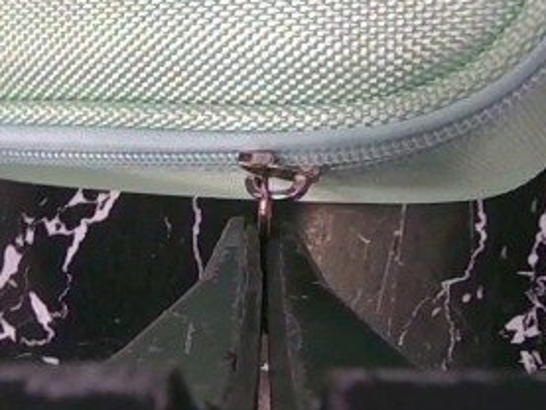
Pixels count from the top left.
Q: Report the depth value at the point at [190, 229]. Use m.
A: roughly 0.238 m
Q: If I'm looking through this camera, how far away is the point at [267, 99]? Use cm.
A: roughly 12.0 cm
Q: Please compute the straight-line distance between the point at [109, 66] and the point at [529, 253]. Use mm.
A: roughly 122 mm
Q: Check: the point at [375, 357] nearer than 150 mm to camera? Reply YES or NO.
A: YES
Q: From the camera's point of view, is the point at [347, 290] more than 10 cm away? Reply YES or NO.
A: YES
